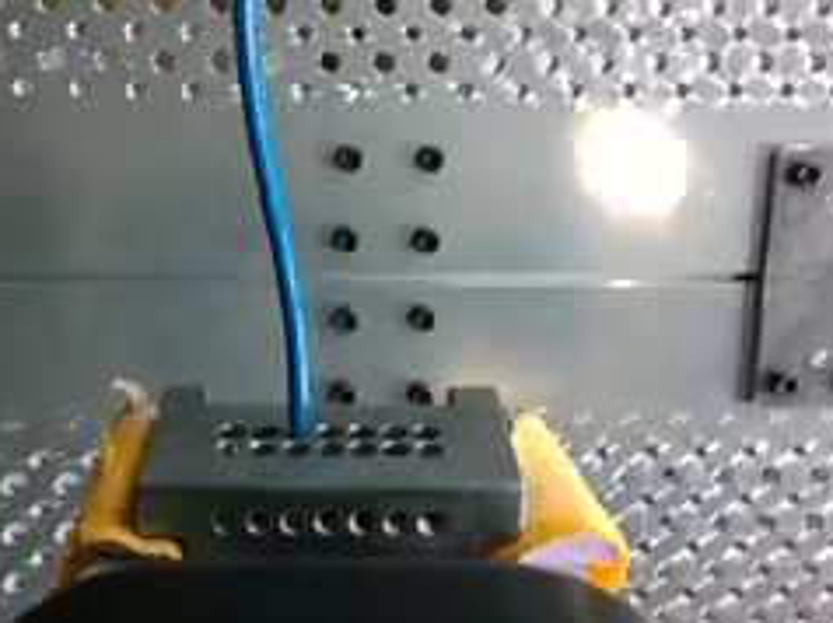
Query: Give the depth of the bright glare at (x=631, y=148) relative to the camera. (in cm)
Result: about 39.4 centimetres
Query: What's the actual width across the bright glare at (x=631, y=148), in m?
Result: about 0.041 metres
